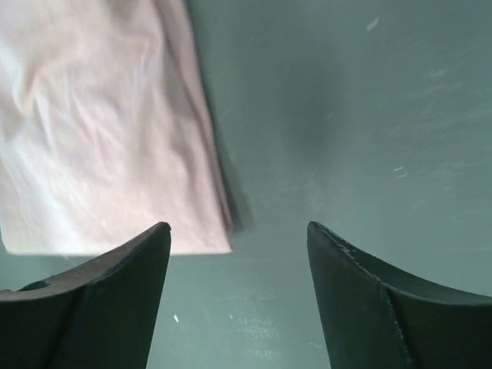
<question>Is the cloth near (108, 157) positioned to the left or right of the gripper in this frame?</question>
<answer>Left, no doubt.</answer>
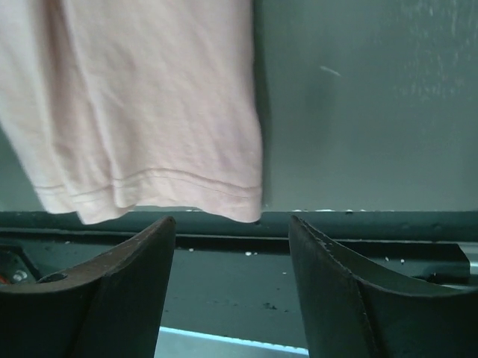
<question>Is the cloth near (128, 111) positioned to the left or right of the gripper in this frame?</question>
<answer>Left, no doubt.</answer>
